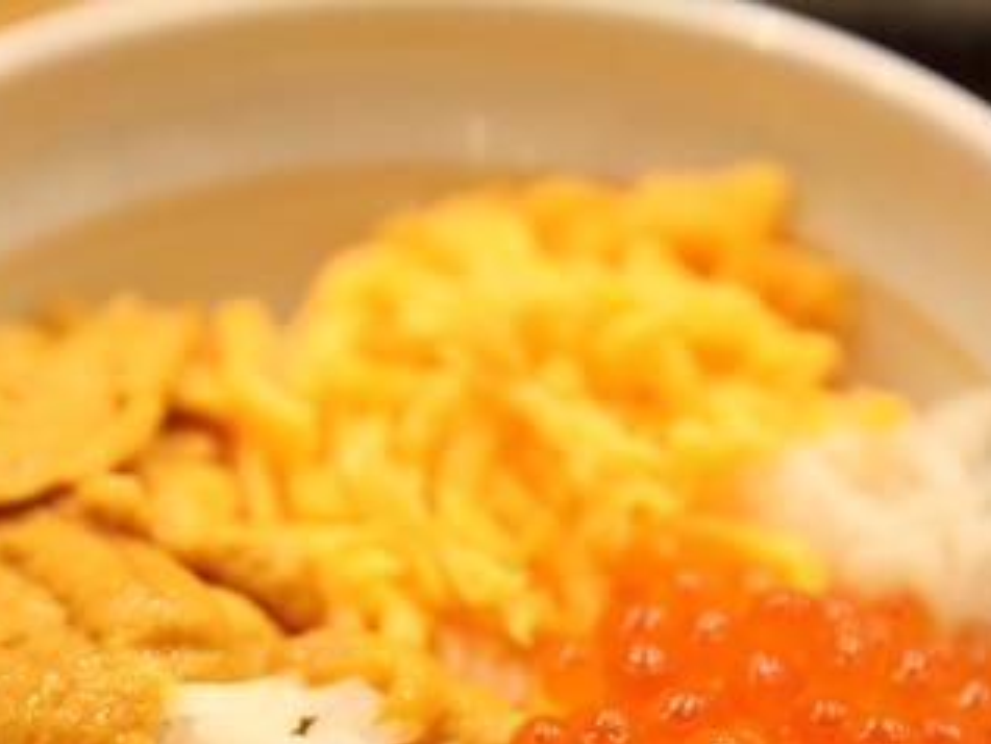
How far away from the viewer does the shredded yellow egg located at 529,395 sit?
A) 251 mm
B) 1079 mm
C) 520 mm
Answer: A) 251 mm
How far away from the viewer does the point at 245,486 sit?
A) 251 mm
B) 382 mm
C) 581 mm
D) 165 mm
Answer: A) 251 mm
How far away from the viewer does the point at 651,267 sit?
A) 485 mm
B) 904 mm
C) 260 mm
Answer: C) 260 mm
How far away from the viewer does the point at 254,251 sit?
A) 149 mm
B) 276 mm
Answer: B) 276 mm
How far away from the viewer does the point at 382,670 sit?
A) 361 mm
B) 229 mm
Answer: B) 229 mm
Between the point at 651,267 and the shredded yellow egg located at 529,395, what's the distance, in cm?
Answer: 1.9 cm
